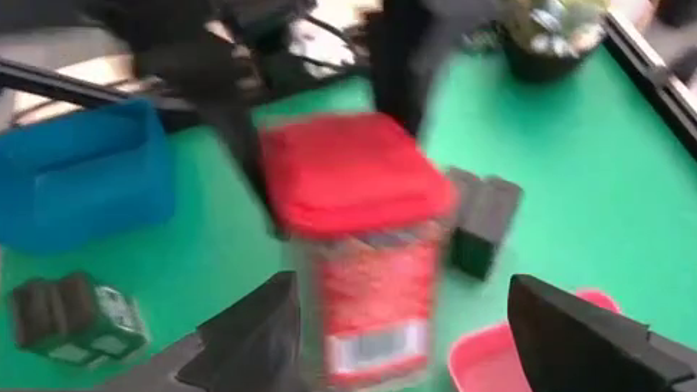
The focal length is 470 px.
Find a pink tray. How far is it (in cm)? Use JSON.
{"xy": [483, 362], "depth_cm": 38.4}
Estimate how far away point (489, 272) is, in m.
0.404
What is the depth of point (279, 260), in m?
0.460
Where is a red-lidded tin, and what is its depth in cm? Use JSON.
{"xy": [359, 190], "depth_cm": 12.8}
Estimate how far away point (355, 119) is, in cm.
16.7
